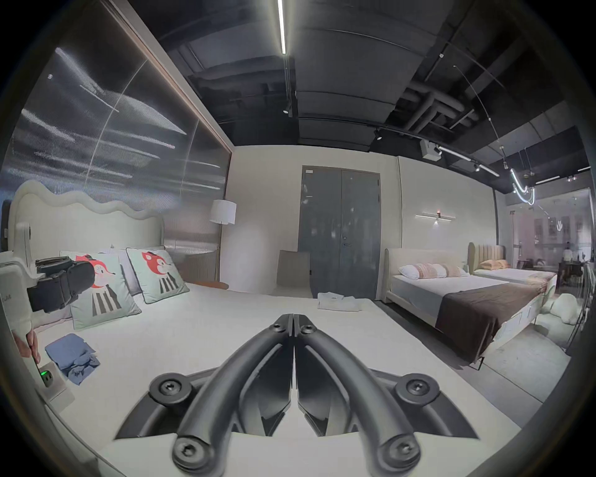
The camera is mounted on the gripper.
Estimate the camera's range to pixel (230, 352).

54.8cm

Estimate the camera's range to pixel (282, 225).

295.0cm

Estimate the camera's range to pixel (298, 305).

117.6cm

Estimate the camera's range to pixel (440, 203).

287.4cm

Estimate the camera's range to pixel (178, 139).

154.0cm

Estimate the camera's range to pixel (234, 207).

233.2cm

